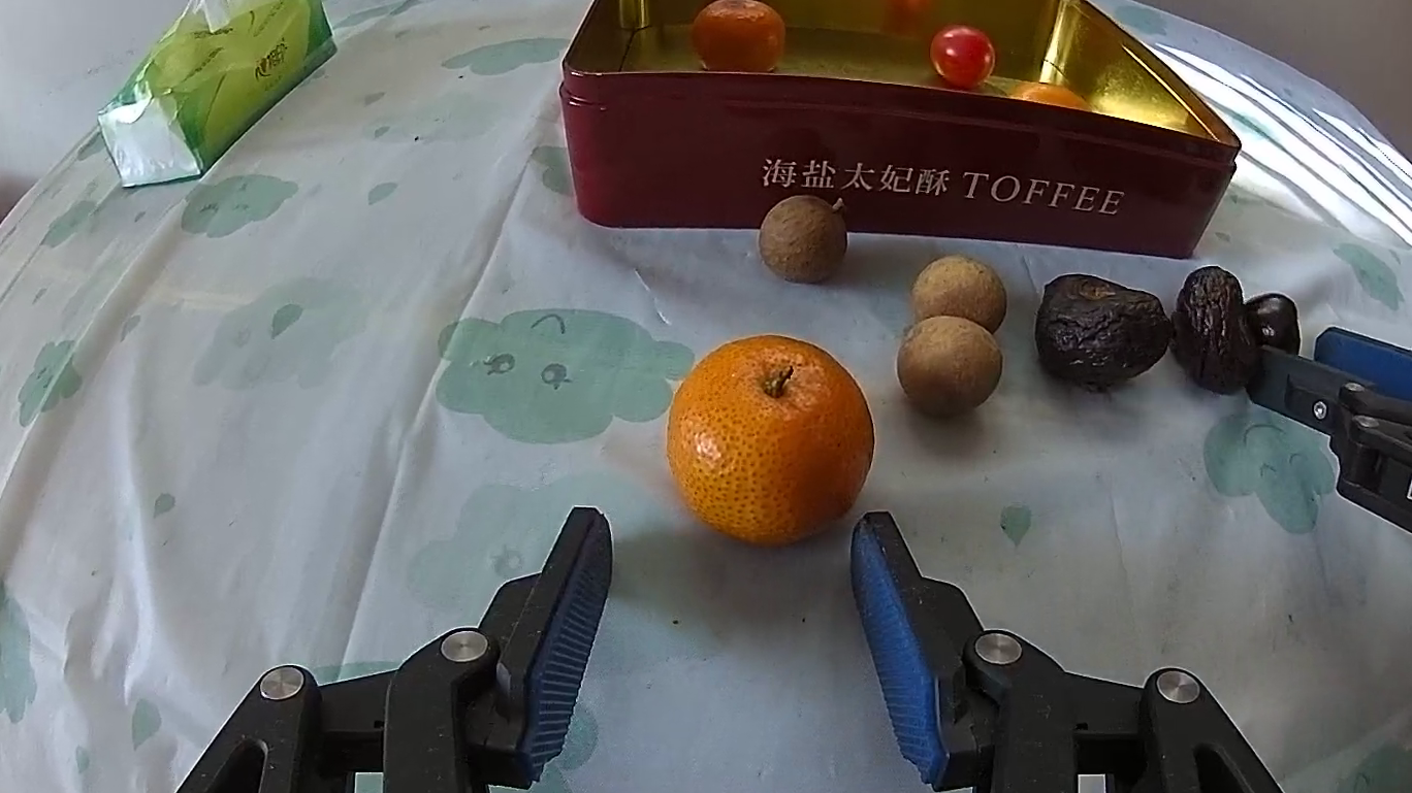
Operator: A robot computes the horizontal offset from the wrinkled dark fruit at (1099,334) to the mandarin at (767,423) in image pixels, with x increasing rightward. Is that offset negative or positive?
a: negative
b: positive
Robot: a
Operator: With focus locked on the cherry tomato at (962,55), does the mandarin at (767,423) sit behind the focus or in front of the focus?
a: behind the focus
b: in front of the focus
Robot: b
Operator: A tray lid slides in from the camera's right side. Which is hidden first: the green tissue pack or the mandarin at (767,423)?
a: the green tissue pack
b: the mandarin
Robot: b
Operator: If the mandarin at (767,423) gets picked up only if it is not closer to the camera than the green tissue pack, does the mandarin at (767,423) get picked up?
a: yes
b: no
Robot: b
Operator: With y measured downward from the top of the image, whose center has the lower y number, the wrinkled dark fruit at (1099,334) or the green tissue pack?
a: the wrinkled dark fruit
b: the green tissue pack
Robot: b
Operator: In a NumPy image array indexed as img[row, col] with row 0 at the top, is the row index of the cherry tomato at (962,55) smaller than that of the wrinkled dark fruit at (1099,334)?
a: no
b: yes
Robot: b
